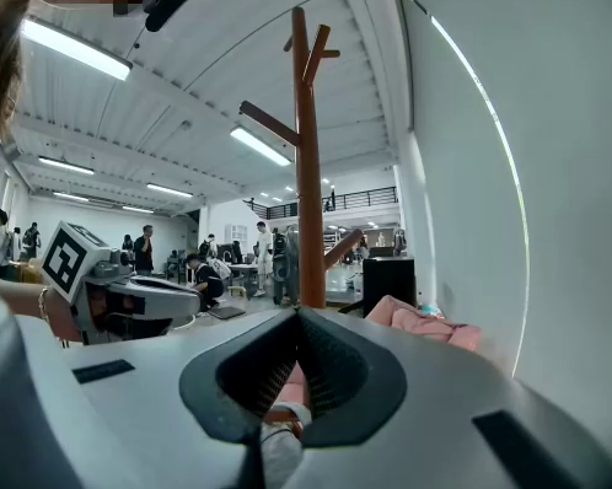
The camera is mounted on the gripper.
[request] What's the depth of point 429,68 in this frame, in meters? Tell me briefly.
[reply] From where the picture was taken, point 429,68 is about 0.67 metres away.
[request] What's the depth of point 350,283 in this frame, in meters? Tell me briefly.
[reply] From where the picture was taken, point 350,283 is about 3.43 metres away.
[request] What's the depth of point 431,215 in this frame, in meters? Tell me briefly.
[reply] From where the picture was taken, point 431,215 is about 1.72 metres away.
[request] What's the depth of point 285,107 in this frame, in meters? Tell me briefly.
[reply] From where the picture was taken, point 285,107 is about 1.85 metres away.
